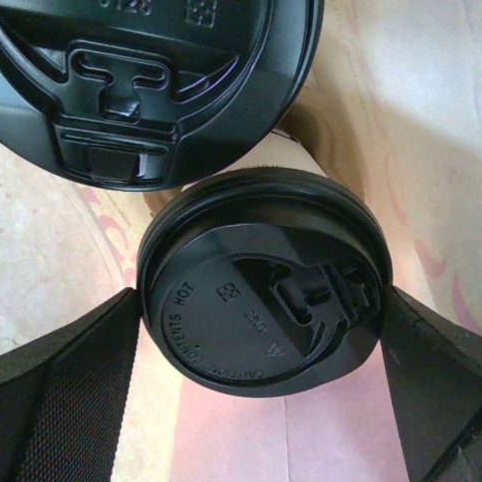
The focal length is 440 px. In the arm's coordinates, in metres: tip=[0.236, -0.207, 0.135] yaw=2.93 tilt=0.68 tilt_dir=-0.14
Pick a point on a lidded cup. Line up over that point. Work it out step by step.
Lidded cup: pixel (231, 321)
Where the gripper would land: (261, 297)
Offset right in the image ≈ 0.001 m
Offset up in the image ≈ 0.008 m, after correcting for the viewing angle (in raw pixels, the point is below the landing spot)
Image right, in the arm's axes = (cos(yaw), sin(yaw)) = (cos(2.93), sin(2.93)) = (-0.978, 0.210)
Image up, in the arm's axes = (-sin(yaw), cos(yaw)) = (-0.210, -0.978)
Move = offset right × image right + offset up × image up = 0.001 × (-0.978, 0.210) + 0.008 × (-0.210, -0.978) = (-0.003, -0.008) m
Target = tip + move = (0.236, -0.207) + (-0.003, -0.008) = (0.233, -0.215) m
Length of the move = √((-0.003)² + (-0.008)²) = 0.009 m
Lined up before moving (within 0.02 m)? 0.009 < 0.02, so yes
